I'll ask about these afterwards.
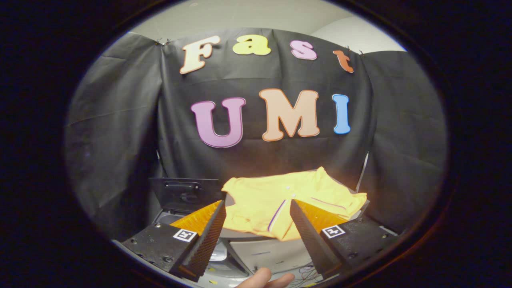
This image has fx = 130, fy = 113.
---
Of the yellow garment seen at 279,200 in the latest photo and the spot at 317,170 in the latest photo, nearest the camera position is the yellow garment seen at 279,200 in the latest photo.
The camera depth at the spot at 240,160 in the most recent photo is 72 centimetres.
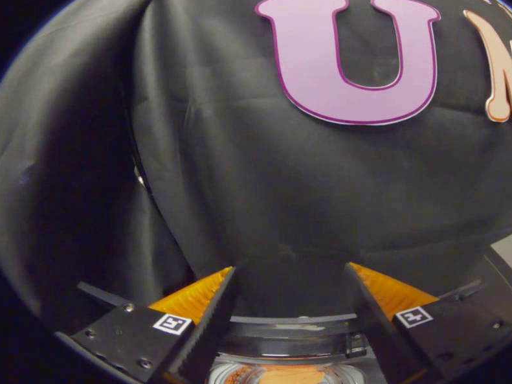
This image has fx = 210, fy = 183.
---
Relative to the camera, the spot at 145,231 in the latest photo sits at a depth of 35 centimetres.
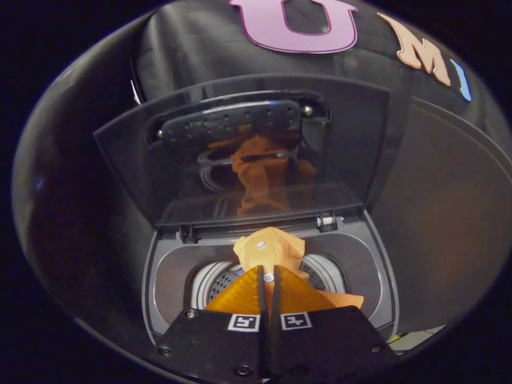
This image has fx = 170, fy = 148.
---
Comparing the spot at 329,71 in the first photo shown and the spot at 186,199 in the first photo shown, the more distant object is the spot at 329,71 in the first photo shown.
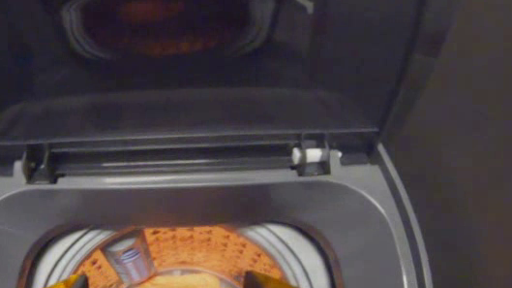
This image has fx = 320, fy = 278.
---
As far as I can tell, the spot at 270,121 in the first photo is 64 centimetres from the camera.
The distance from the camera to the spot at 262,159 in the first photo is 72 centimetres.
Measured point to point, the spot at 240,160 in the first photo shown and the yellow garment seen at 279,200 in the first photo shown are 46 centimetres apart.
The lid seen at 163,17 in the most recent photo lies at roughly 15 centimetres from the camera.
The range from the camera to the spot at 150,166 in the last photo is 22 centimetres.
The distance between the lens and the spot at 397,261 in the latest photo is 21 centimetres.
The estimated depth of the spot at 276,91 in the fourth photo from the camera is 21 centimetres.
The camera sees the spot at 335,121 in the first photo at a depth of 69 centimetres.
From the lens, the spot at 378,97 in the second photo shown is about 21 centimetres away.
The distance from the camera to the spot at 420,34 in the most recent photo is 19 centimetres.
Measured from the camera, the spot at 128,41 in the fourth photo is 16 centimetres away.
